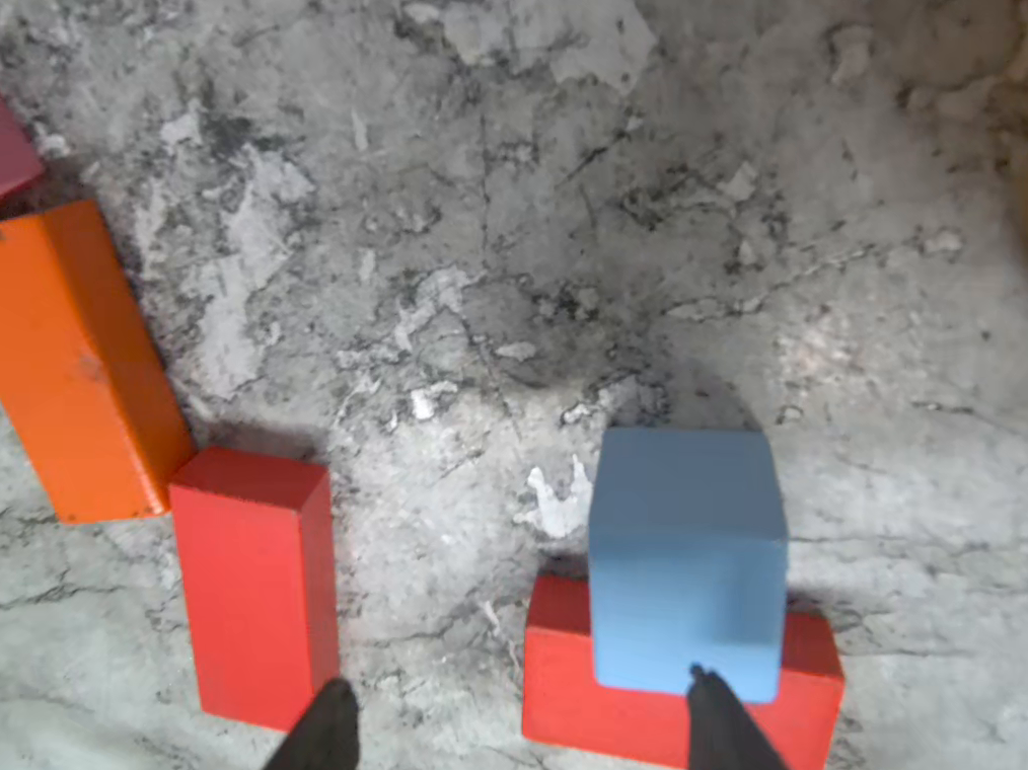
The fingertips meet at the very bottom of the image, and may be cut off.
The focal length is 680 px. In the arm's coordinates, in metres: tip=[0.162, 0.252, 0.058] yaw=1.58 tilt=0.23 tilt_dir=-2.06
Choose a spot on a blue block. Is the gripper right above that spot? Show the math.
Blue block: pixel (687, 520)
Spot straight below the gripper: (577, 518)
Gap right in the picture ~ 0.020 m
Gap up in the picture ~ 0.020 m
Picture right, in the arm's axes = (cos(yaw), sin(yaw)) = (cos(1.58), sin(1.58)) = (-0.009, 1.000)
Picture up, in the arm's axes = (-sin(yaw), cos(yaw)) = (-1.000, -0.009)
Move = gap right * picture right + gap up * picture up = 0.020 * (-0.009, 1.000) + 0.020 * (-1.000, -0.009) = (-0.020, 0.020) m
New position = tip + move = (0.162, 0.252) + (-0.020, 0.020) = (0.142, 0.272) m
Length of the move = sqrt((-0.020)**2 + 0.020**2) = 0.028 m
Lined up (within 0.02 m)? 0.028 >= 0.02, so no
